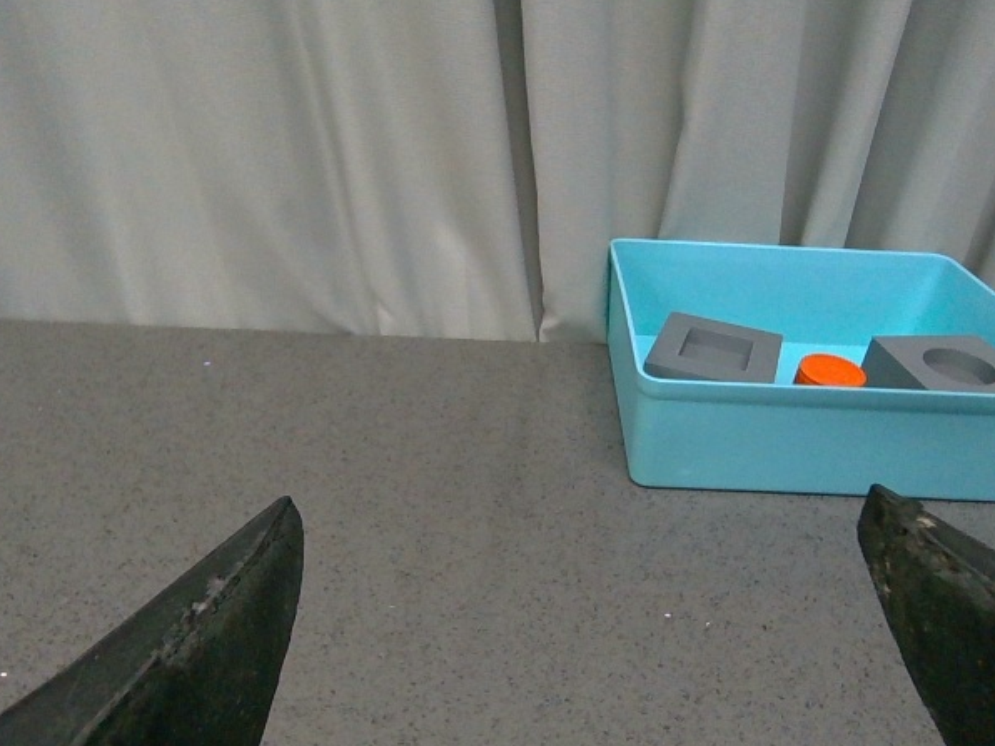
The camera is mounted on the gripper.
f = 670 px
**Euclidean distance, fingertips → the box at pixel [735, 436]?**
The box at pixel [735, 436] is 378 mm away.

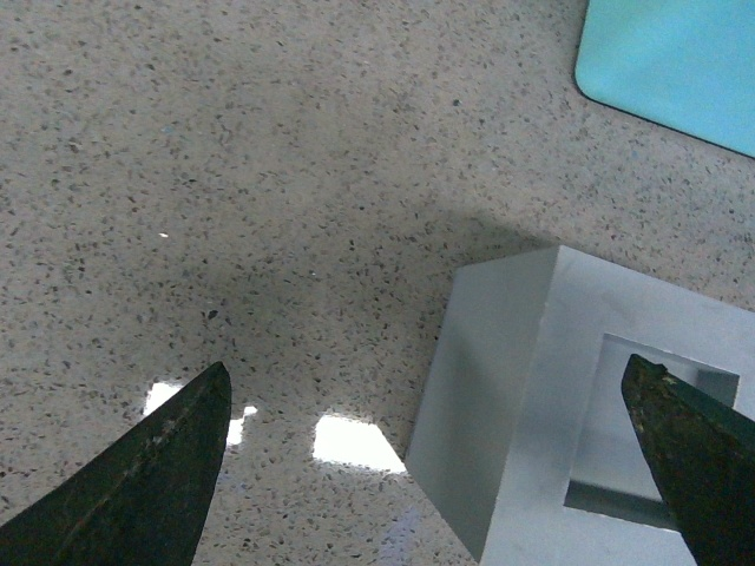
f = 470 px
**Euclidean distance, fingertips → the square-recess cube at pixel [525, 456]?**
The square-recess cube at pixel [525, 456] is 45 mm away.

